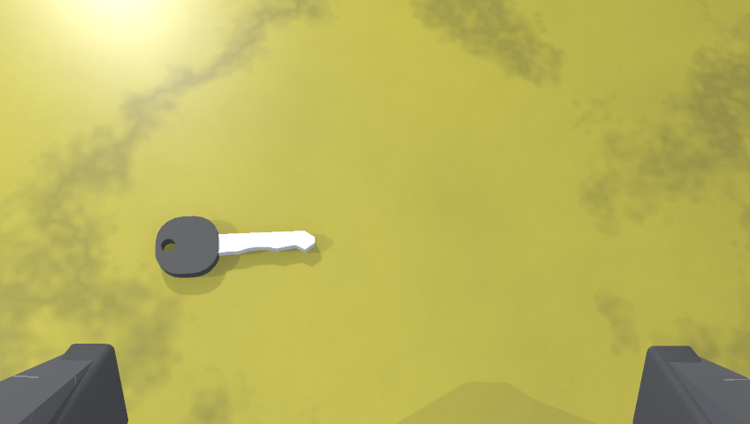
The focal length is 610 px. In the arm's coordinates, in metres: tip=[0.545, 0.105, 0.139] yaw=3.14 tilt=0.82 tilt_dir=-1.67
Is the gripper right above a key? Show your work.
Key: pixel (210, 245)
Going straight down, the gripper lands at: (362, 411)
Gap right in the image ≈ -0.045 m
Gap up in the image ≈ 0.046 m
Image right, in the arm's axes = (cos(yaw), sin(yaw)) = (cos(3.14), sin(3.14)) = (-1.000, 0.002)
Image up, in the arm's axes = (-sin(yaw), cos(yaw)) = (-0.002, -1.000)
Move = gap right * image right + gap up * image up = -0.045 * (-1.000, 0.002) + 0.046 * (-0.002, -1.000) = (0.045, -0.046) m
New position = tip + move = (0.545, 0.105) + (0.045, -0.046) = (0.590, 0.059) m
Distance to move = sqrt(0.045^2 + (-0.046)^2) = 0.064 m
Lined up (within 0.02 m)? 0.064 >= 0.02, so no
